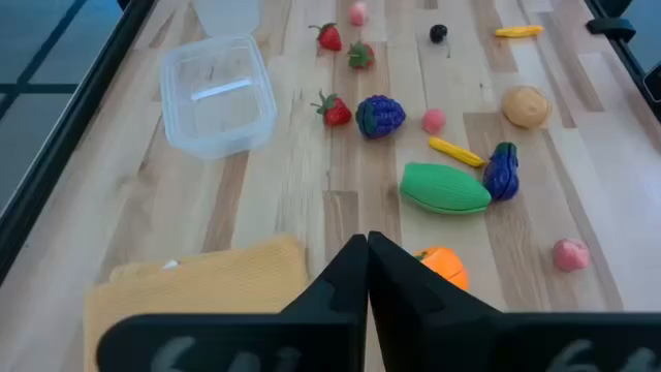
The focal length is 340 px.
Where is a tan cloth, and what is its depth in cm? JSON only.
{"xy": [238, 280], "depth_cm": 29.1}
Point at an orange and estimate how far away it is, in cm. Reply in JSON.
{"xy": [439, 257], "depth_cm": 28.4}
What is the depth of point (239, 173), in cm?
38.8
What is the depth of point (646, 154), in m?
0.380
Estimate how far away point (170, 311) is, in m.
0.279
